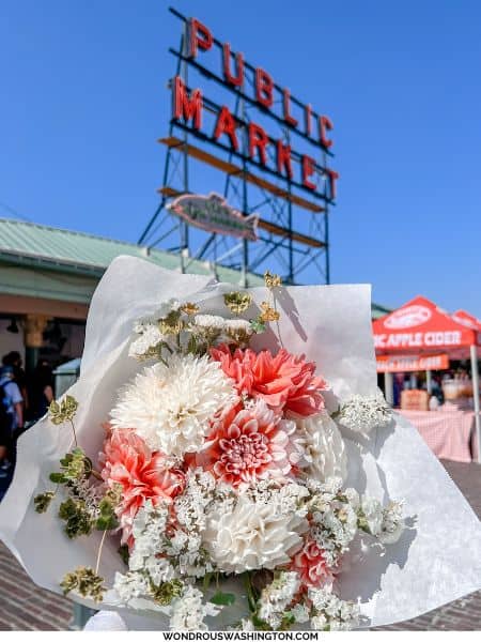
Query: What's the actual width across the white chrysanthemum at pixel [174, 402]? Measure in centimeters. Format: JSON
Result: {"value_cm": 12.2}
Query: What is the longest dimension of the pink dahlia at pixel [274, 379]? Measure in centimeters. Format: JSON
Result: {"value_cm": 12.3}
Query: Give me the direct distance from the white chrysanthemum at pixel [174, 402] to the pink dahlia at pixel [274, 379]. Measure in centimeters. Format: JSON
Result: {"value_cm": 10.2}
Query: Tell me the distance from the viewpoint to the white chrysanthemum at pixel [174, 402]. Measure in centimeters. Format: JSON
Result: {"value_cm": 83.5}
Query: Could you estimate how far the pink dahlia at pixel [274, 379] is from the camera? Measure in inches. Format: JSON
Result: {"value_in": 33.4}
